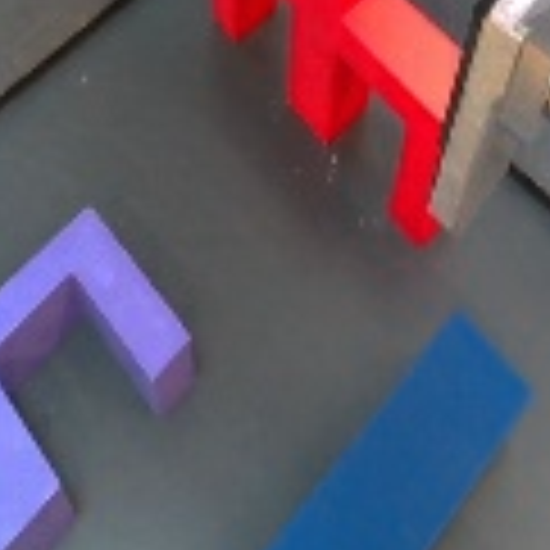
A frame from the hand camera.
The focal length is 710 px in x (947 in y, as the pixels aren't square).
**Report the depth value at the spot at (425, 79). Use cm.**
29.0 centimetres

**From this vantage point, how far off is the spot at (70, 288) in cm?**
30.0 centimetres

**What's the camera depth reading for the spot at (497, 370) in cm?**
27.6 centimetres

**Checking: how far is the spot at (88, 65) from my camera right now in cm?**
37.8 centimetres

